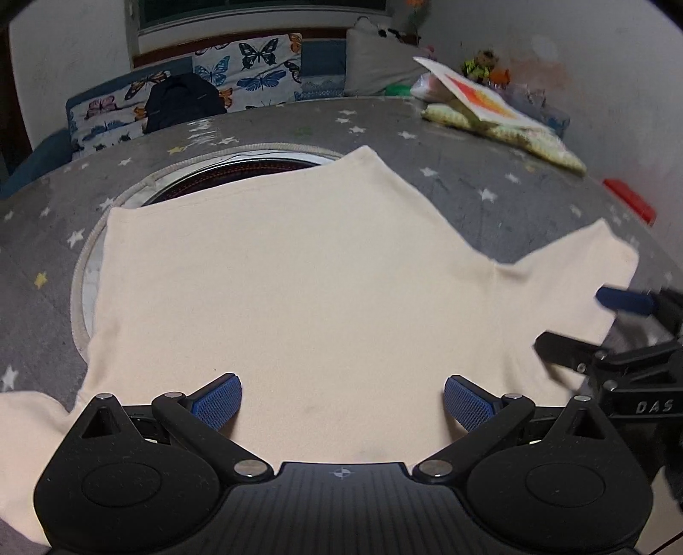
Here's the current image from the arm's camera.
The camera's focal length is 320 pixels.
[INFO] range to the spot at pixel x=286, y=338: 18 centimetres
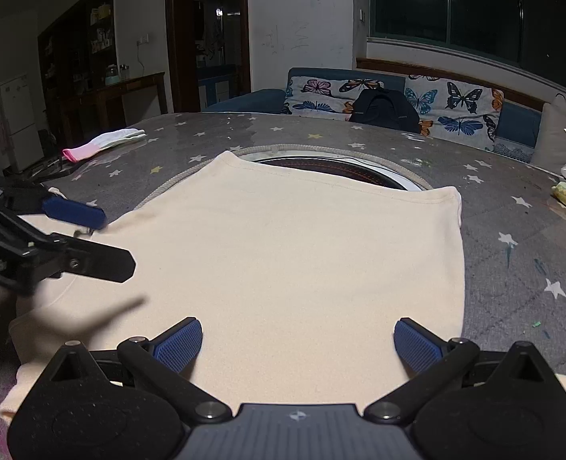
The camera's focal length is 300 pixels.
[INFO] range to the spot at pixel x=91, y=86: 332 centimetres
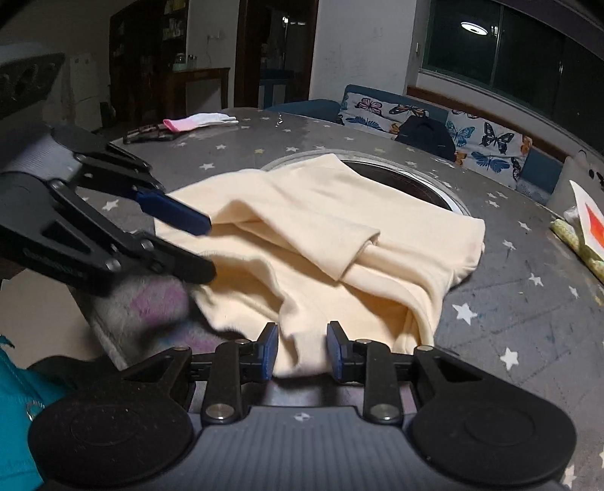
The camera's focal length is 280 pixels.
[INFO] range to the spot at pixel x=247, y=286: 19 centimetres
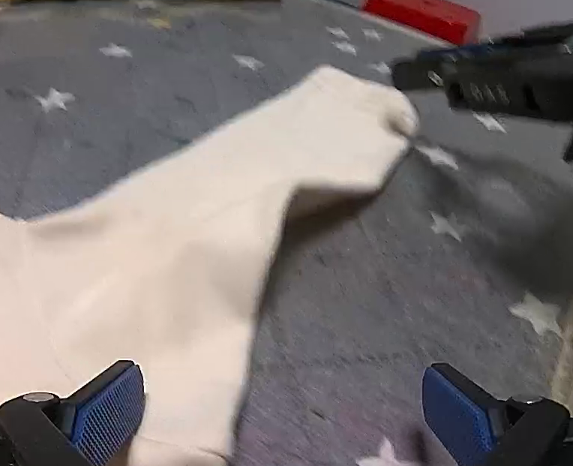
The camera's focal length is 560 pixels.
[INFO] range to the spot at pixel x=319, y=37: 49 centimetres
